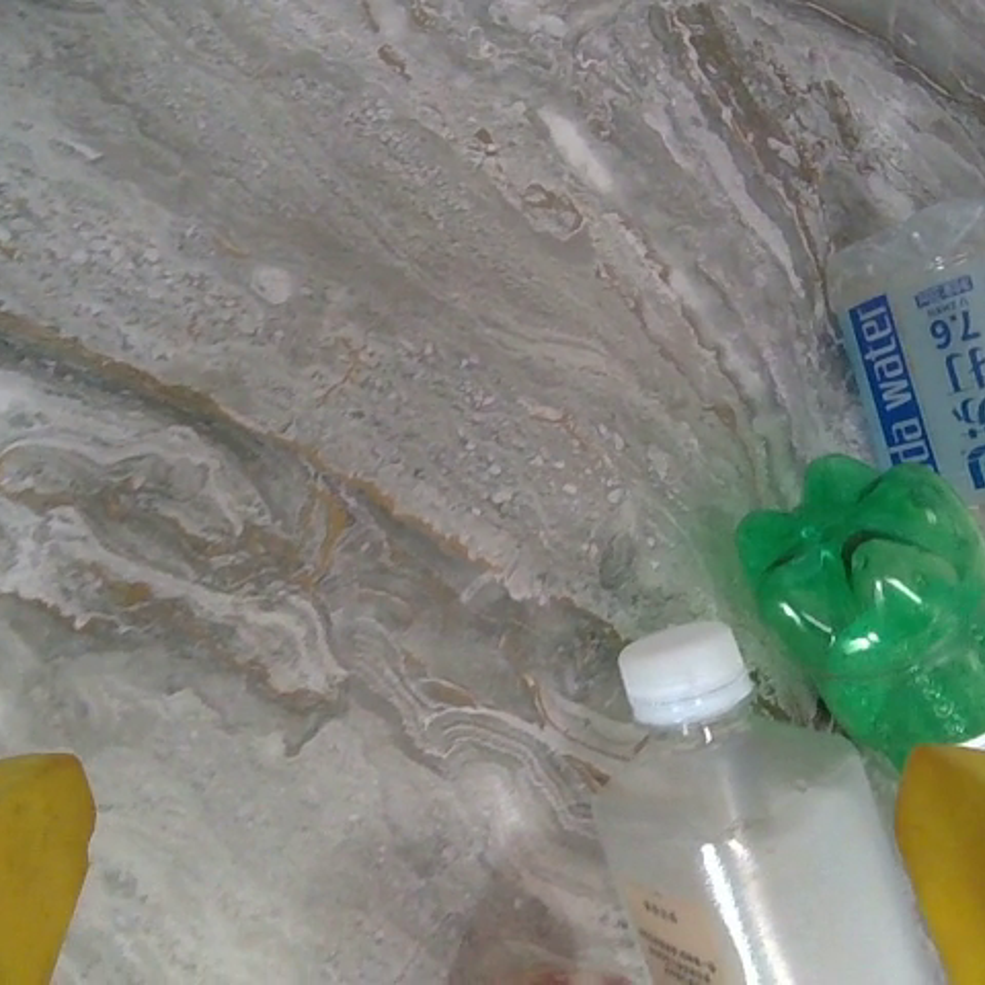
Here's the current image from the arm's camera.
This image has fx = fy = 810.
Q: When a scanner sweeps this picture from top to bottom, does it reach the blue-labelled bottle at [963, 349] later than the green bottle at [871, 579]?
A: no
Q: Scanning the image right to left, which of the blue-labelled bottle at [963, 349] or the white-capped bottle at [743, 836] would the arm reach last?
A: the white-capped bottle
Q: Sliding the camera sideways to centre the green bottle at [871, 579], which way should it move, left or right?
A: right
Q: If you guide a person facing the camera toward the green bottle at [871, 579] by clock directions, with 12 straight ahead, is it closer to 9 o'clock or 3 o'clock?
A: 9 o'clock
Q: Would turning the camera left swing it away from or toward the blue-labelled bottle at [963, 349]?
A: away from
